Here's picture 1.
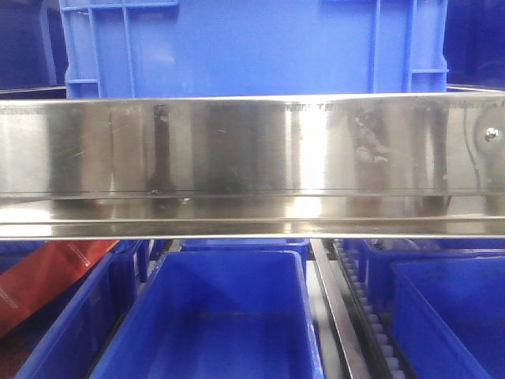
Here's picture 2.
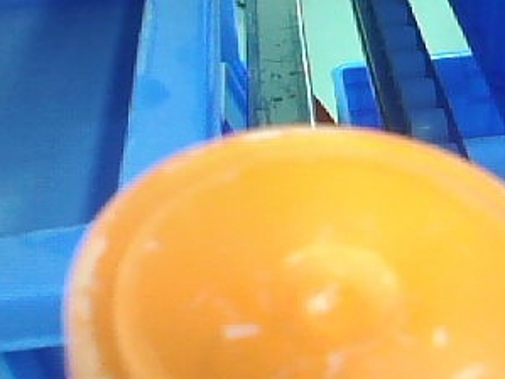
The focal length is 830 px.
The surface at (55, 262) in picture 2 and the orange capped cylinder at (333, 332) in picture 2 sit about 9 centimetres from each other.
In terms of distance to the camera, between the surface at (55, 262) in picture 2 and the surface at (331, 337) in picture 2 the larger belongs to the surface at (55, 262) in picture 2.
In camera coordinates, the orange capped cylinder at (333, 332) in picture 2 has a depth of 7 centimetres.
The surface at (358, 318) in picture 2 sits 7 centimetres from the camera.
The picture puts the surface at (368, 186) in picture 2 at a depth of 8 centimetres.
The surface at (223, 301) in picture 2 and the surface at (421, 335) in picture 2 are 2 centimetres apart.
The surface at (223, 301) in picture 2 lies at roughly 8 centimetres from the camera.
